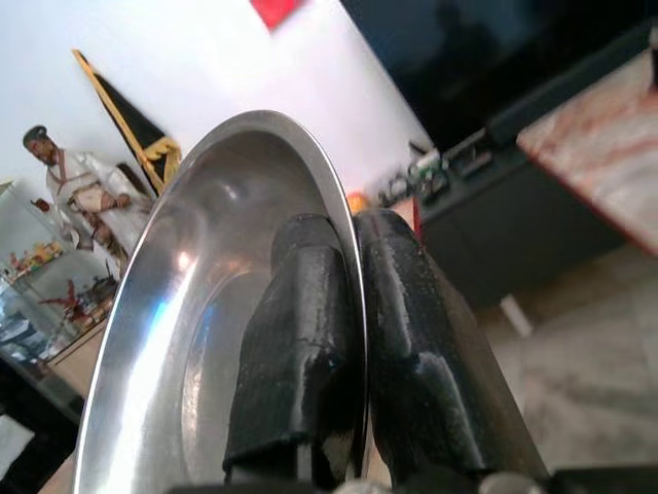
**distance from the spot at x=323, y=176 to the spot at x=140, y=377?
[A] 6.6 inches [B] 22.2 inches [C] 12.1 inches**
[A]

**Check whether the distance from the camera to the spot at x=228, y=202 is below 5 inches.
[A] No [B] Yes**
[A]

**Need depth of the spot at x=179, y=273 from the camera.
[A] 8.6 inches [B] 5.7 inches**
[A]

